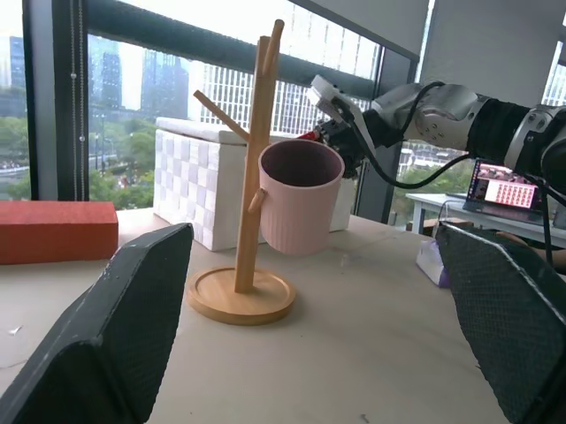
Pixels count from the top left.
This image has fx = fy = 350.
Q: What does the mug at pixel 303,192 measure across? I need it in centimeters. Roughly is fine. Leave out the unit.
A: 7
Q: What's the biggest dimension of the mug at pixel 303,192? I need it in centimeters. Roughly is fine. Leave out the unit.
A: 12
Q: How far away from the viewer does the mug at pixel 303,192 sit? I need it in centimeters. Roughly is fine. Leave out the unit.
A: 32
